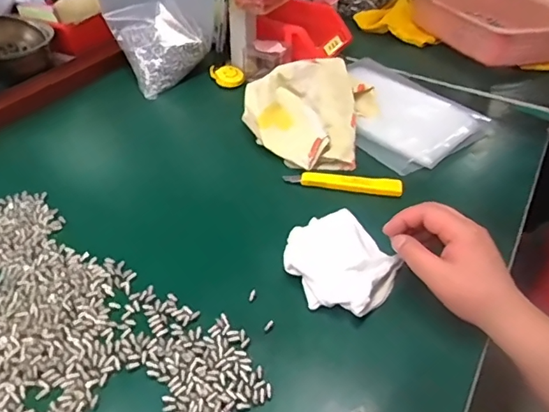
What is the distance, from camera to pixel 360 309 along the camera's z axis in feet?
1.401

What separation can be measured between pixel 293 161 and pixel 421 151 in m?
0.160

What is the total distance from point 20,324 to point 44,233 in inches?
4.38

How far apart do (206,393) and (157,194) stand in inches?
27.20

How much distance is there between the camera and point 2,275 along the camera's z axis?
1.504ft

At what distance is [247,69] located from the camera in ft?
2.432

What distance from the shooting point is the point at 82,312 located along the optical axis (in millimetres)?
431

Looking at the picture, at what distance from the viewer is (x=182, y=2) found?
0.681m

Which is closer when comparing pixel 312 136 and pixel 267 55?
pixel 312 136

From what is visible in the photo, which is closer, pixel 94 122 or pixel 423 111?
pixel 423 111

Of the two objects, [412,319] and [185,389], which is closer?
[185,389]

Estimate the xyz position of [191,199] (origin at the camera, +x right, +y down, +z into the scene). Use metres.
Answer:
(-0.170, -0.014, 1.006)

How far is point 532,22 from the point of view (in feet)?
2.806

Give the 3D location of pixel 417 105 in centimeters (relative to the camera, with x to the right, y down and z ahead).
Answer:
(20.0, -14.1, 66.9)

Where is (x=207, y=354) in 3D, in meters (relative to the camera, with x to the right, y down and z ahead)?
(-0.053, 0.118, 0.404)

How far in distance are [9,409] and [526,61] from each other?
859mm

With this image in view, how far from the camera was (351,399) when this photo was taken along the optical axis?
385 mm

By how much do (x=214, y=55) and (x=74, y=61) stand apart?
8.50 inches

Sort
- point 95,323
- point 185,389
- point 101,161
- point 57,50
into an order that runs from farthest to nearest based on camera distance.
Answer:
1. point 101,161
2. point 57,50
3. point 95,323
4. point 185,389

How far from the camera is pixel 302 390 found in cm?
38.9

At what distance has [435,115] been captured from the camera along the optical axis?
644mm

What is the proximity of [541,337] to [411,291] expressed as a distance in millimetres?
107

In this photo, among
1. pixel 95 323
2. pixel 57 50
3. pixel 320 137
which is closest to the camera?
pixel 95 323
